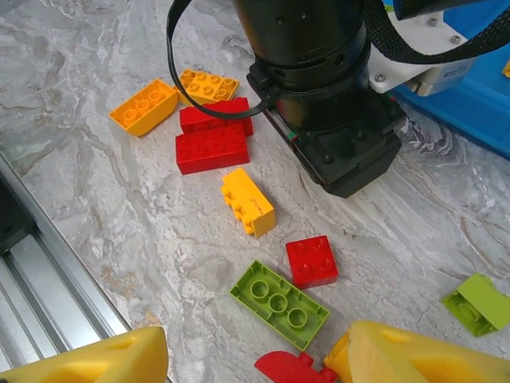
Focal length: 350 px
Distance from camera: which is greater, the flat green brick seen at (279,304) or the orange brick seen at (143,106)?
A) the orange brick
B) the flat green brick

A) the orange brick

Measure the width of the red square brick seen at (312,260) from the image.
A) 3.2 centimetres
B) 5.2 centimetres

A) 3.2 centimetres

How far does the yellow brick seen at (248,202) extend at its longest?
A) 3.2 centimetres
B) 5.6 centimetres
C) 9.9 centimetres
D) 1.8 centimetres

B) 5.6 centimetres

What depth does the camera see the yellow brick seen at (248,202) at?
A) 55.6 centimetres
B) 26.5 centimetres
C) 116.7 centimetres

B) 26.5 centimetres

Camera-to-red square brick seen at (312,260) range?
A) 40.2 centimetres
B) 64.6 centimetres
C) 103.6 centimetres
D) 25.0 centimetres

D) 25.0 centimetres

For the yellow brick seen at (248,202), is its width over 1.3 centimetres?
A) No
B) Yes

B) Yes

